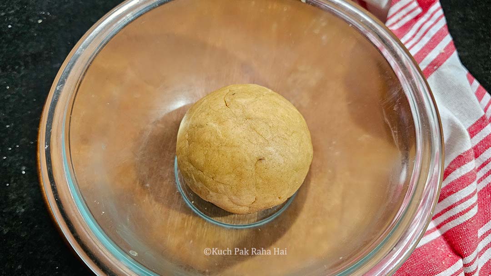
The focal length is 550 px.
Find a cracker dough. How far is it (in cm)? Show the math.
Position in the image: (244, 148)
Edge pixels: (177, 139), (312, 158)
Span in the image = sqrt((312 - 177)^2 + (158 - 139)^2) = 136 px
Physical span ≈ 10.5 cm
Depth = focal length * physical span / span in the image = 550 * 10.5 / 136 = 42.5 cm
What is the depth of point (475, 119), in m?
0.503
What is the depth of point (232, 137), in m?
0.417
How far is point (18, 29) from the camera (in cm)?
52.5
